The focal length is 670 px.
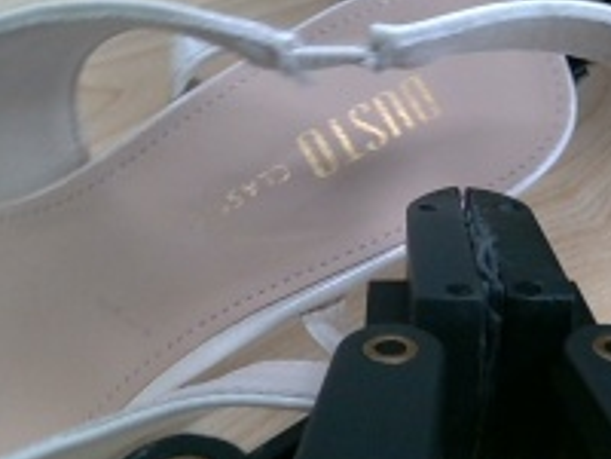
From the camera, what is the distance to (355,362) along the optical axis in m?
0.073

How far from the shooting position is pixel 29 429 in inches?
5.30

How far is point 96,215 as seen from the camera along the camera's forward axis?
15.9 cm

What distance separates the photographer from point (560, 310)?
0.079 m

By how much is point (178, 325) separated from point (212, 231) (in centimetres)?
2.3

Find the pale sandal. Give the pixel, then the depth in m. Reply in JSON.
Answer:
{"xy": [56, 249], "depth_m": 0.153}

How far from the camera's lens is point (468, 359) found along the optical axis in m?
0.081

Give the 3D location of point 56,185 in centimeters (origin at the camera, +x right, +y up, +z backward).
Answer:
(-5.5, 1.0, -15.7)

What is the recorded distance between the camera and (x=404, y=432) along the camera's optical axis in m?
0.061

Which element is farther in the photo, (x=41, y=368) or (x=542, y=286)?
(x=41, y=368)

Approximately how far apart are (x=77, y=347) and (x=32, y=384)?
11 millimetres

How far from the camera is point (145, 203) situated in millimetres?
161

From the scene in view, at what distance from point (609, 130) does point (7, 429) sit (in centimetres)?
20.6

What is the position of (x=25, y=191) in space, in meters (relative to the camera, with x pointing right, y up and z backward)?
(-0.060, 0.008, -0.153)

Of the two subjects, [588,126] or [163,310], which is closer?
[163,310]

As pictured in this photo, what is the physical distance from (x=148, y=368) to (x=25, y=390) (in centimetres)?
2.4

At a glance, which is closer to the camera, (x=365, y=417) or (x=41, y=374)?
(x=365, y=417)

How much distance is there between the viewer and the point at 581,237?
0.687 feet
